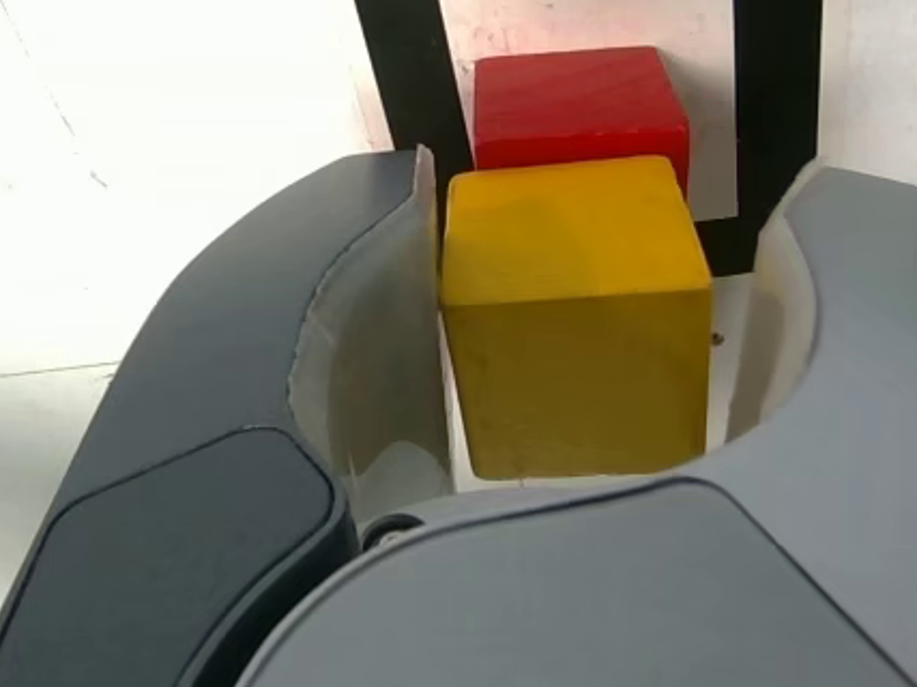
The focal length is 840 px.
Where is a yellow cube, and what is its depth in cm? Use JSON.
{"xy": [576, 301], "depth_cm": 12.0}
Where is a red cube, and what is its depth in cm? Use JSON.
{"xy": [576, 106], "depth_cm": 16.2}
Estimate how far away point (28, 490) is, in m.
0.289
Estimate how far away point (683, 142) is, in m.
0.152
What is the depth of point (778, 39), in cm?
18.1
